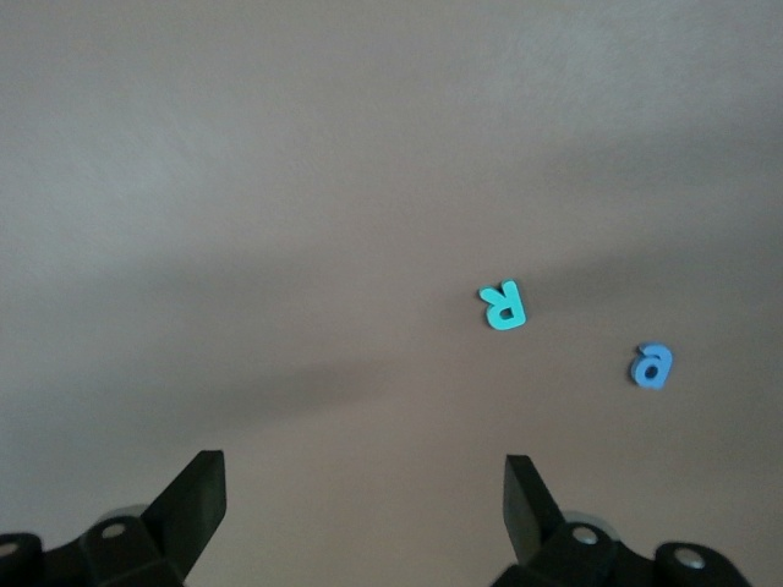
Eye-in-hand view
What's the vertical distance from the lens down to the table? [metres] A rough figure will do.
The camera is at 0.33m.
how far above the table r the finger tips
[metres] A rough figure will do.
The drop is 0.19m.
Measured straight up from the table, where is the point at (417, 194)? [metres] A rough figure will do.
Its height is 0.00m.
